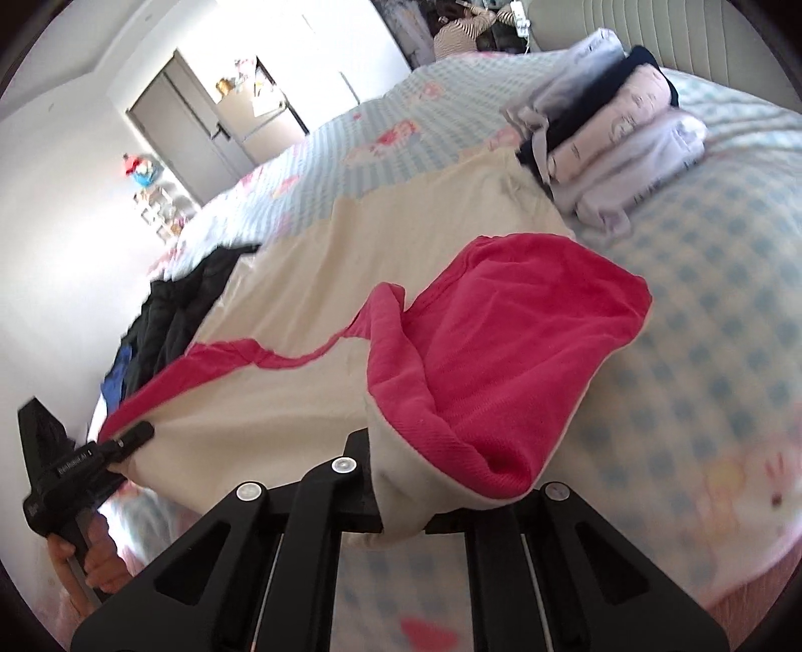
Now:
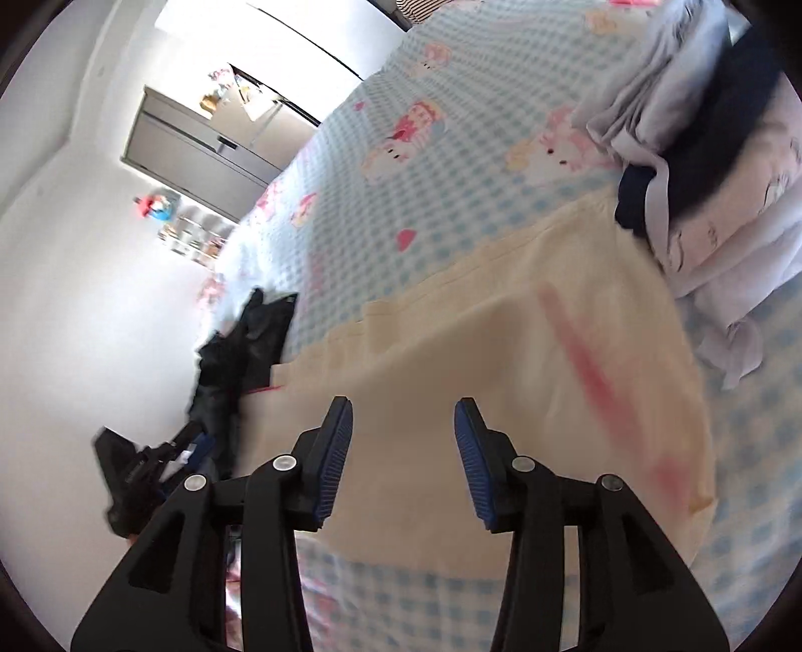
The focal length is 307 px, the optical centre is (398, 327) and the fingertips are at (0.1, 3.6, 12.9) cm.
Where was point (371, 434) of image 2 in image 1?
[302, 314]
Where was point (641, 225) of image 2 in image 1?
[530, 157]
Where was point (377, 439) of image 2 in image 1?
[305, 322]
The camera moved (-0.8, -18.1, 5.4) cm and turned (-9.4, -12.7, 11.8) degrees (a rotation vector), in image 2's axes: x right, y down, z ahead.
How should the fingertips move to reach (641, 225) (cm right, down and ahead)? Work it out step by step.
Same point in image 1: (530, 157)
Lens distortion: too large to triangulate
Estimated depth ~ 14.5 cm
Right of the camera ~ 15.9 cm
Down from the camera ~ -6.6 cm
From the fingertips = (right, down, depth) - fingertips = (15.9, -6.6, 14.5) - (0.1, 3.6, 12.9) = (15.8, -10.2, 1.6) cm
Is that point where the fingertips would close? no
